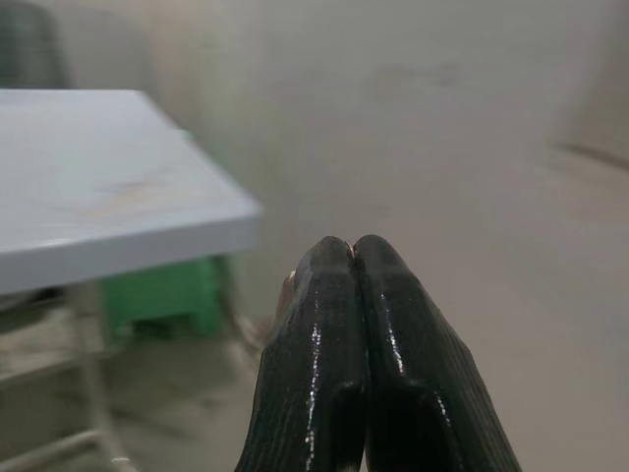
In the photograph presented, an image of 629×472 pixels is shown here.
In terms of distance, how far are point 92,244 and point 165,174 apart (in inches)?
7.45

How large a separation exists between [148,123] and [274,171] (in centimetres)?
27.2

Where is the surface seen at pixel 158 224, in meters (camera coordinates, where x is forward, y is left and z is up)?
(0.425, 0.165, 0.009)

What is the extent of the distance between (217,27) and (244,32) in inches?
5.34

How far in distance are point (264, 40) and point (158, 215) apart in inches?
21.54

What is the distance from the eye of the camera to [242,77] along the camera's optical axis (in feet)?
3.008

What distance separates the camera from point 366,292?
0.073 m

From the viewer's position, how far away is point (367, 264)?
0.080m

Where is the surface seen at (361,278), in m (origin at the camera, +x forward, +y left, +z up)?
(0.077, -0.009, -0.009)

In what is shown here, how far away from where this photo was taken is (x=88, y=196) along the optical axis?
47.1 centimetres

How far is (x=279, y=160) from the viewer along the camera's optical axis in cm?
85.7

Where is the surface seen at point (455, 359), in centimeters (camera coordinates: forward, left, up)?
(6.1, -2.2, -1.9)

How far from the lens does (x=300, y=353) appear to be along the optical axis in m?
0.060

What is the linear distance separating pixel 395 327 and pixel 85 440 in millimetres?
992

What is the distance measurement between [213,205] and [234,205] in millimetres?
24

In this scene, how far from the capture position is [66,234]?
391 mm

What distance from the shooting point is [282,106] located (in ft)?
2.695

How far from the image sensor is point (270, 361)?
62 millimetres
